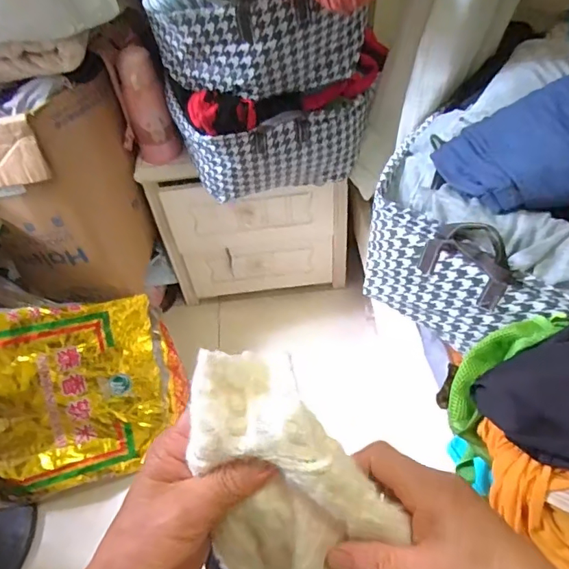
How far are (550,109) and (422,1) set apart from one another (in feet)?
0.957

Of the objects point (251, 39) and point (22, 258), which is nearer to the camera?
point (251, 39)

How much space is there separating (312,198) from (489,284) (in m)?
0.570

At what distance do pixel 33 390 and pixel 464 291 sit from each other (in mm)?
857

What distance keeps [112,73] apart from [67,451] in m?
0.774

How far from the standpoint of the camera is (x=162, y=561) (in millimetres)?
270

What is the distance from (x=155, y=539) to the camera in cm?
26.8

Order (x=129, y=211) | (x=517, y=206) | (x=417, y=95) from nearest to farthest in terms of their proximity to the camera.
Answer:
(x=517, y=206)
(x=417, y=95)
(x=129, y=211)

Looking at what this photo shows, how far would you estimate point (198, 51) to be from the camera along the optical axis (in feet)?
2.465

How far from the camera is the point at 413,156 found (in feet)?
2.242

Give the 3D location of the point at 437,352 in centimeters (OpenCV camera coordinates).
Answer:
(23.3, 10.4, 76.8)

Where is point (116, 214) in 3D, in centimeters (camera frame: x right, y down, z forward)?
(-35.0, -14.7, 104.7)

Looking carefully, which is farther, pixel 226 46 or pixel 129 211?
pixel 129 211

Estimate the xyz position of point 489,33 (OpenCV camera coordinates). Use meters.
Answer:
(0.298, -0.364, 0.729)

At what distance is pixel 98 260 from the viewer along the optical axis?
1.035 meters

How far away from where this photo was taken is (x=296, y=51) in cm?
74.5

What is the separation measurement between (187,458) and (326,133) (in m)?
0.720

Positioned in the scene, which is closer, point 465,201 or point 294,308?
point 465,201

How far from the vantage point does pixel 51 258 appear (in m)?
1.016

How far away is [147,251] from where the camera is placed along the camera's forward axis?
3.771 feet

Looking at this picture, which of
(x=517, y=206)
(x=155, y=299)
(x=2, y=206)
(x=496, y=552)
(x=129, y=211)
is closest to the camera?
(x=496, y=552)

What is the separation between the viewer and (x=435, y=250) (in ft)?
2.006

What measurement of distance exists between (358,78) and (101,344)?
73.8cm
